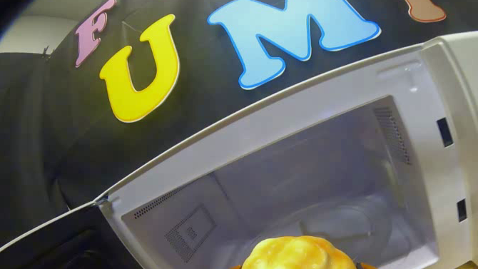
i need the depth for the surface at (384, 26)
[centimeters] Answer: About 42.8 centimeters.
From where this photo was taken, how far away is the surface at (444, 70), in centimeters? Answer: It's roughly 10.3 centimeters from the lens.
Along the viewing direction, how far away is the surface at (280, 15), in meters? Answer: Approximately 0.498 meters.
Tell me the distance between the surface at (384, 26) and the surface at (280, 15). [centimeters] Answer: roughly 24.7 centimeters
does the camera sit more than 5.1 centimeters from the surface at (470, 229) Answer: yes
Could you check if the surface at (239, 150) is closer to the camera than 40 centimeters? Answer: yes
